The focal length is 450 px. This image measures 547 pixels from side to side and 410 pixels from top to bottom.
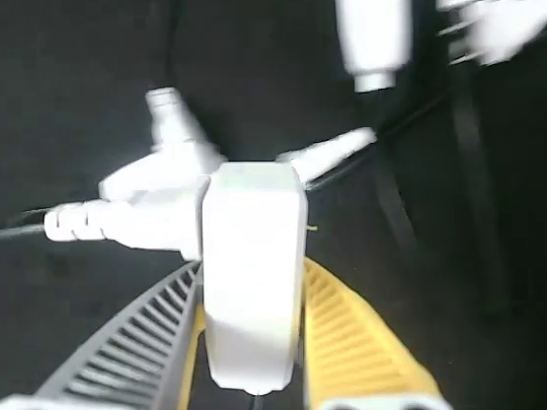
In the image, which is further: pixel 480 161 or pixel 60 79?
pixel 60 79

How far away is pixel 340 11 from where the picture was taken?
211mm

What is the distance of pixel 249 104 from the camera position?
22.4 centimetres

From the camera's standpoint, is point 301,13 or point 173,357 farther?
point 301,13

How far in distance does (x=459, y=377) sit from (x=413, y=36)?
0.529ft

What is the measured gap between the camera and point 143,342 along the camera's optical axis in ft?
0.30

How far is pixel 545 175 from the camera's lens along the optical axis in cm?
20.4

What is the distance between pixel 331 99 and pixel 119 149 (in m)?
0.12

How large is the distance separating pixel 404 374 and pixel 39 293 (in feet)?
0.78

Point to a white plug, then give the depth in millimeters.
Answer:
(156, 180), 203 millimeters

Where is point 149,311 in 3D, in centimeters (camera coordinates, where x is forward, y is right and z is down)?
(10.2, -2.8, 2.4)

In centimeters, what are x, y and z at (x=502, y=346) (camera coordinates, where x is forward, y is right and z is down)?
(21.6, 10.6, 6.6)

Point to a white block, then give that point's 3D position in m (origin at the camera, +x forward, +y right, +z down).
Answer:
[251, 335], at (0.114, -0.006, 0.033)

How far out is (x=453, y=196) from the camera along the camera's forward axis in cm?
21.2

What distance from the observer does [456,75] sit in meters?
0.20

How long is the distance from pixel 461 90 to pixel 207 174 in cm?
12.0

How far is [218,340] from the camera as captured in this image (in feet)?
0.38

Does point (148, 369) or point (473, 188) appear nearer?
point (148, 369)

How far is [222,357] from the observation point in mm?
117
